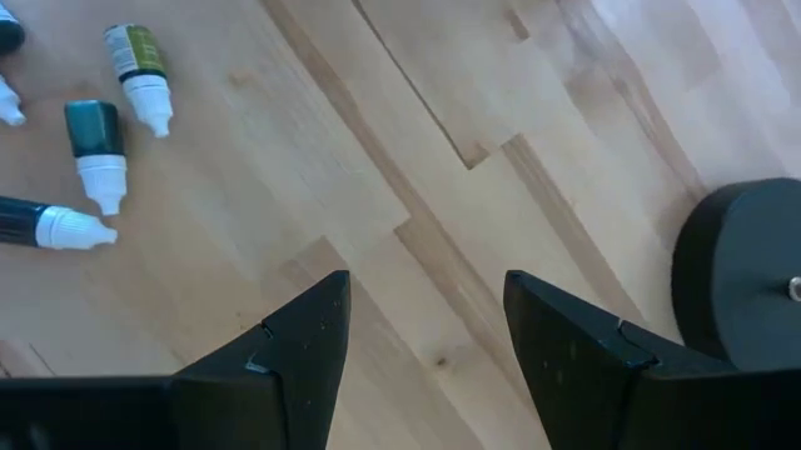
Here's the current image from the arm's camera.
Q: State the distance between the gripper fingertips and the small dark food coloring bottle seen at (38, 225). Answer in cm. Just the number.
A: 16.5
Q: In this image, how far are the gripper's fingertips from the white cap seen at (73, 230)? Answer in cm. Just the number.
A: 15.6
